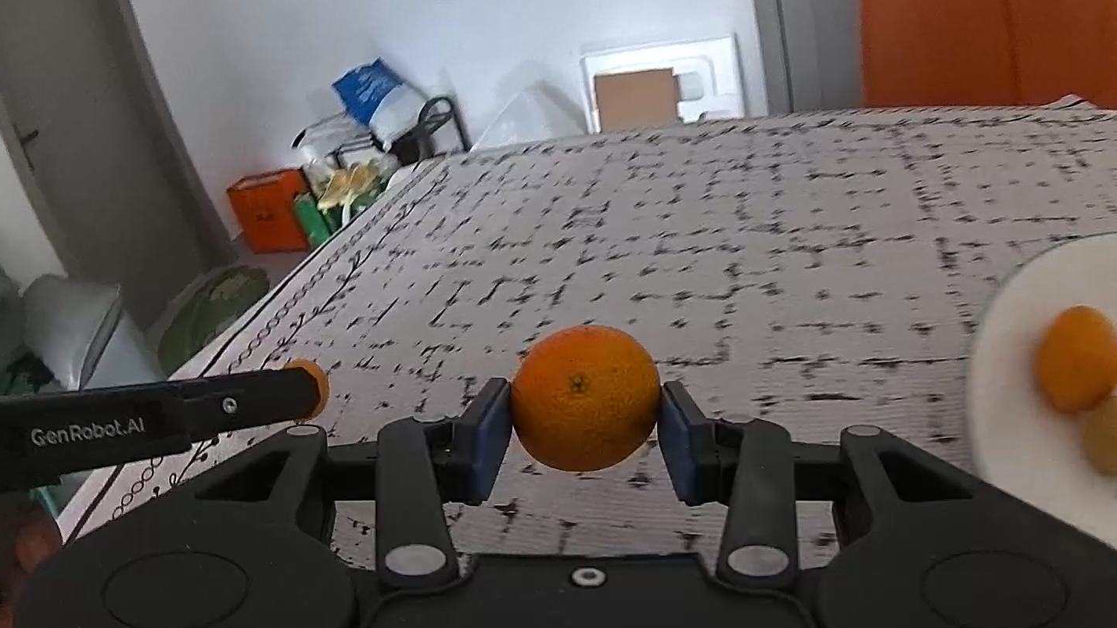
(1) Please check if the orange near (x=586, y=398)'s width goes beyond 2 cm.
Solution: Yes.
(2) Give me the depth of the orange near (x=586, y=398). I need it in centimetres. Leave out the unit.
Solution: 12.2
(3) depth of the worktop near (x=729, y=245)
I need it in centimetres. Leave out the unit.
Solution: 30.6
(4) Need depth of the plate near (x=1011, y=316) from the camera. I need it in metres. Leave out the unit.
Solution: 0.170
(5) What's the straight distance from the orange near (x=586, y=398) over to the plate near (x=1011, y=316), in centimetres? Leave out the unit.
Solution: 16.0
